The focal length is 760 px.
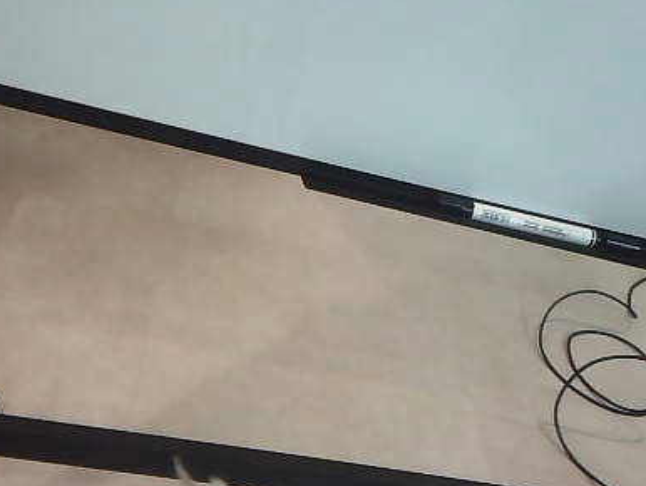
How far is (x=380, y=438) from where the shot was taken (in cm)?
132.2

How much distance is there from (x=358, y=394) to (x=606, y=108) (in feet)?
2.994

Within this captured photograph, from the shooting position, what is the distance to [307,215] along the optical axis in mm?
1823

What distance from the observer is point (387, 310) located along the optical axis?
161.1 centimetres

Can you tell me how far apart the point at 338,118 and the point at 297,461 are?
408 mm

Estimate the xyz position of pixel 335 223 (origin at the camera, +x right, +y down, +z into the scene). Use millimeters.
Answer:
(30, -46, 1823)

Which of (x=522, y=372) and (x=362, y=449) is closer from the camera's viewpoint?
(x=362, y=449)

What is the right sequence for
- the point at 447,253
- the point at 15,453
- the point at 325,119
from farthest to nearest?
the point at 447,253
the point at 15,453
the point at 325,119

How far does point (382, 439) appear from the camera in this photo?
4.325 ft

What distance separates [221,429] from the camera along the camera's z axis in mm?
1242

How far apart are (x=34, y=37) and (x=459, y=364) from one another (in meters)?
1.180

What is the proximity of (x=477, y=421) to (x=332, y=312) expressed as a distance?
0.355 meters

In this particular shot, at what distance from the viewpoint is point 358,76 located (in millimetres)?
549

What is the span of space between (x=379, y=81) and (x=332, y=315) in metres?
1.030

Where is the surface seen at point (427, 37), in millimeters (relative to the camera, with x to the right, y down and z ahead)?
(74, -145, 534)

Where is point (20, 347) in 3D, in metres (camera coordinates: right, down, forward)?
(-0.501, 0.173, 1.263)

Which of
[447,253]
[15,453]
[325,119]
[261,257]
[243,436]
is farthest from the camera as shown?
[447,253]

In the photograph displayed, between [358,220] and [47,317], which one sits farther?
[358,220]

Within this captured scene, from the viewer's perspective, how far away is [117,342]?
1.328m

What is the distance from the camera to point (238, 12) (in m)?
0.518

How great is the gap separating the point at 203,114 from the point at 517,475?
1.014 meters

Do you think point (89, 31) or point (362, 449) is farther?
point (362, 449)

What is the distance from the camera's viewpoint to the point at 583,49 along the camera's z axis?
0.543 meters
